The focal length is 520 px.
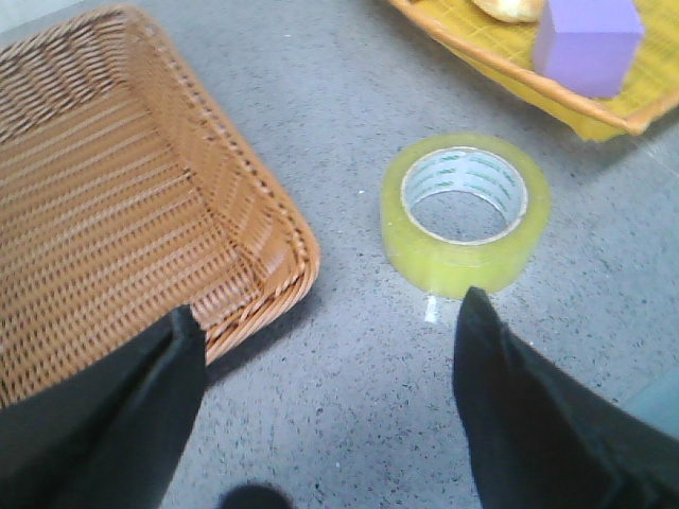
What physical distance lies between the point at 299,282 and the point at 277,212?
52 millimetres

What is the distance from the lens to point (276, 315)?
291 millimetres

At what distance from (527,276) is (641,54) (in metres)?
0.24

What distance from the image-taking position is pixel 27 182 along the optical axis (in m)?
0.43

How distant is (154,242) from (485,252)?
23.5 centimetres

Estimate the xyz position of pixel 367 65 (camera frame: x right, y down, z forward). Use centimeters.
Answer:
(2.6, -15.8, 49.5)

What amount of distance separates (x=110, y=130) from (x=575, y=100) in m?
0.37

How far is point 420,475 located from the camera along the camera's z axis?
0.30 metres

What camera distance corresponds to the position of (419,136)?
44.1cm

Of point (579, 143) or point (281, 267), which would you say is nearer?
point (281, 267)

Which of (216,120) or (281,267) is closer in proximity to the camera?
(281,267)

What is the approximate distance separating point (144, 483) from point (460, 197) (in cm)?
34.7

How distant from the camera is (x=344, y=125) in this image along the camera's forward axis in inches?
17.90

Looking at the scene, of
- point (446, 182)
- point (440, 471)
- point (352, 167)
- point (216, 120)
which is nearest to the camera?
point (440, 471)

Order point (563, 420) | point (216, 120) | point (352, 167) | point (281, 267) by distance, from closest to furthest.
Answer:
point (563, 420)
point (281, 267)
point (216, 120)
point (352, 167)

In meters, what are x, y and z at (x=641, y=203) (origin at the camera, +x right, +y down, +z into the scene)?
(0.221, -0.021, 0.385)

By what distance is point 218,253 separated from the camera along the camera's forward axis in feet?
1.23

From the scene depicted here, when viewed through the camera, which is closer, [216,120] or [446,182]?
[216,120]

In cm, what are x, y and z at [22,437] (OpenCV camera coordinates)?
(-3.9, 2.6, 6.5)

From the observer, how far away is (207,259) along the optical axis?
1.220ft

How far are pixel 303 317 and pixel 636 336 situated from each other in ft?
0.70

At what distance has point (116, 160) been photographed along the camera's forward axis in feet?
1.42

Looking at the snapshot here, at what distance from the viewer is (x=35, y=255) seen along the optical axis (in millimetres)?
388
